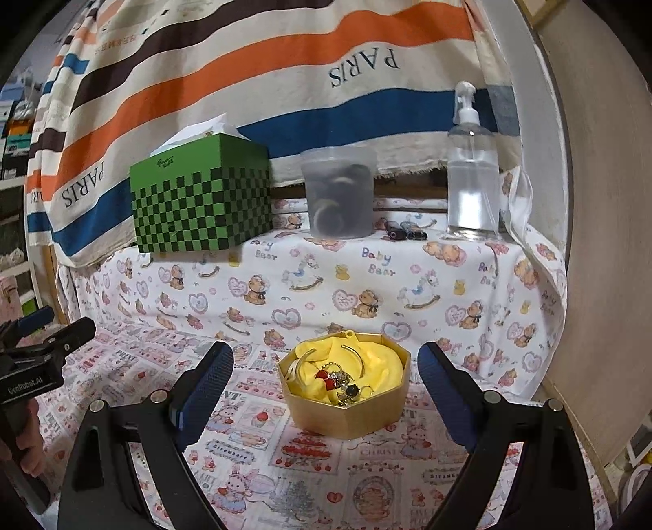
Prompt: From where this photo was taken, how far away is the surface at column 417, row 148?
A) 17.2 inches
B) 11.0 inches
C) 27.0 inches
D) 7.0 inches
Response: B)

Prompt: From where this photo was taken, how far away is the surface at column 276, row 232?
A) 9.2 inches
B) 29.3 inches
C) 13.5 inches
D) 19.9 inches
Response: C)

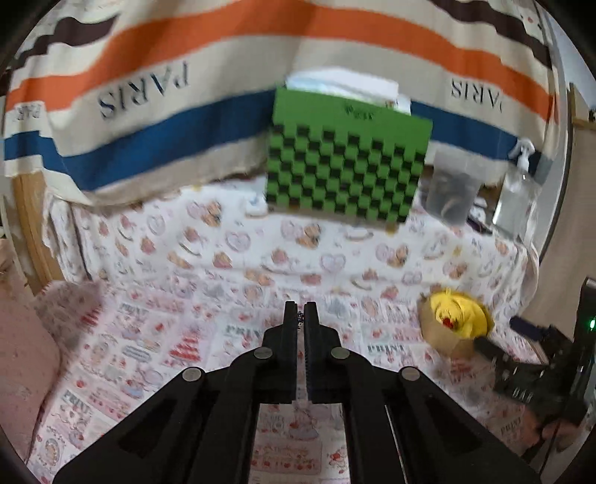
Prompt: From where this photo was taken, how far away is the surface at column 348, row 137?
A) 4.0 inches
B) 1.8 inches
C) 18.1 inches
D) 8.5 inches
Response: D)

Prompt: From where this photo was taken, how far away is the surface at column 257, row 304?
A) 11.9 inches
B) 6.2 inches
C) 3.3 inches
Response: A)

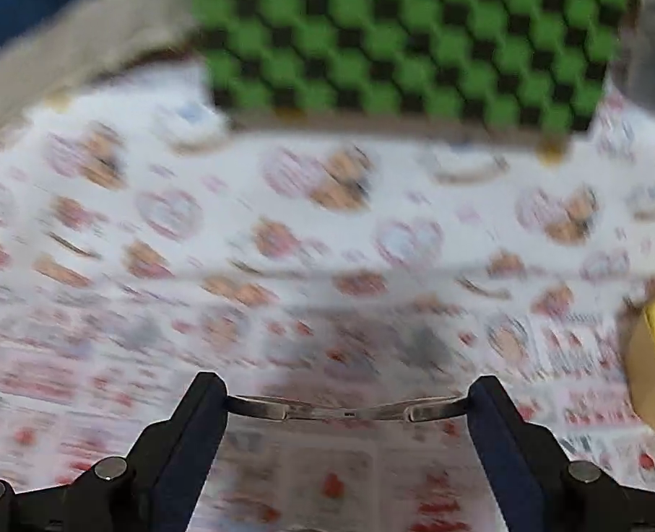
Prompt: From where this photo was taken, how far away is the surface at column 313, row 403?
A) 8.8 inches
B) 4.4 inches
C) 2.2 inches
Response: A)

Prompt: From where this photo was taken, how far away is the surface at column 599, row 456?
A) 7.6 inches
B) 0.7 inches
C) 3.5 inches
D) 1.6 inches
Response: A)

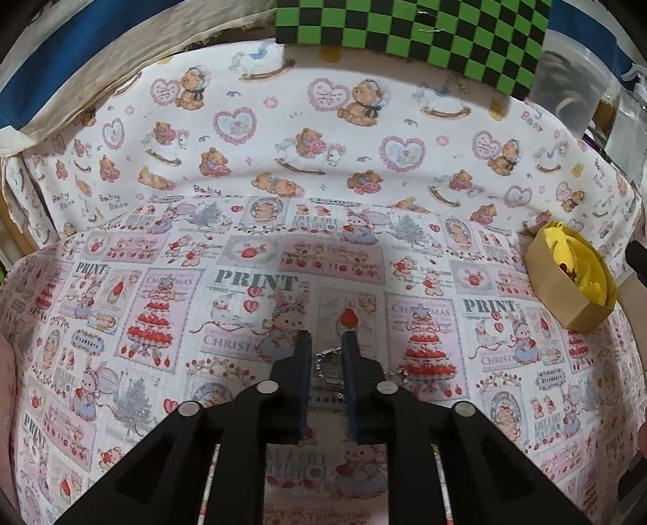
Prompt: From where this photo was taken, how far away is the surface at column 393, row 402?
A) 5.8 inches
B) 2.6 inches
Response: B)

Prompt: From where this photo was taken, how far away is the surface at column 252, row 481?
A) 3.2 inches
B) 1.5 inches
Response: B)

